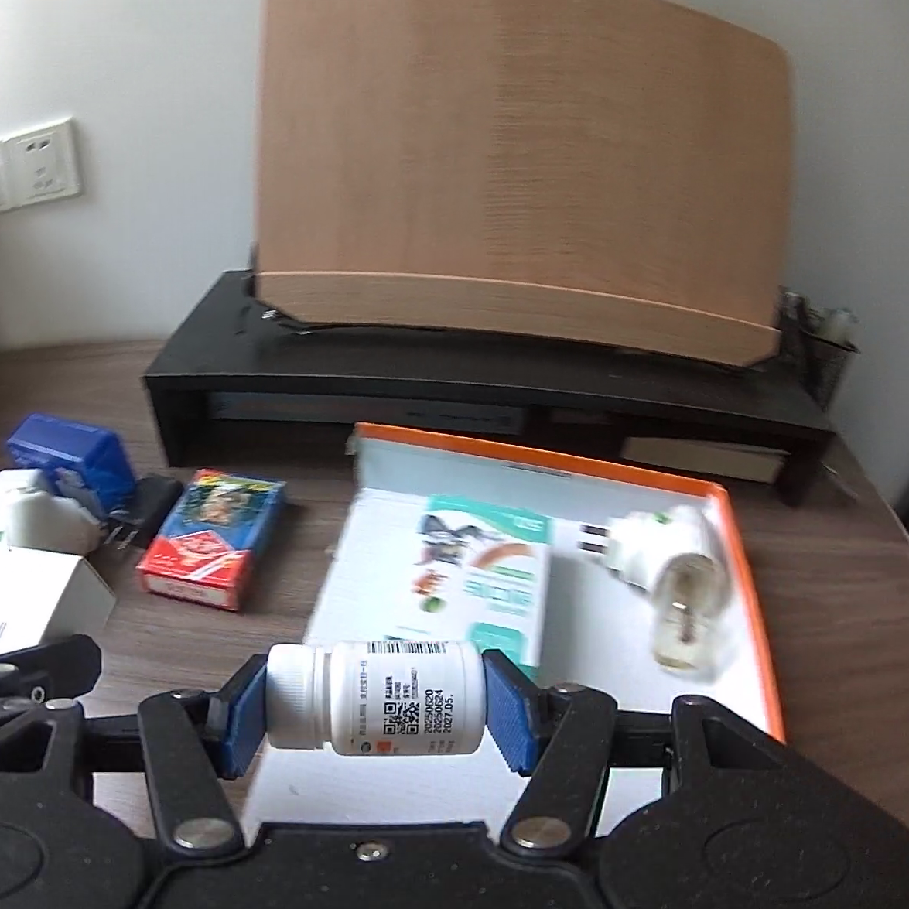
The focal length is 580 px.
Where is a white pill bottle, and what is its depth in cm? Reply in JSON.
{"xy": [370, 699], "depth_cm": 12.5}
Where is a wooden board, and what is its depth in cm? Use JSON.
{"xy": [586, 140], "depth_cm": 30.0}
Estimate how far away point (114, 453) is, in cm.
32.9
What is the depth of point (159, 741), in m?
0.078
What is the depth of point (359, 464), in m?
0.361
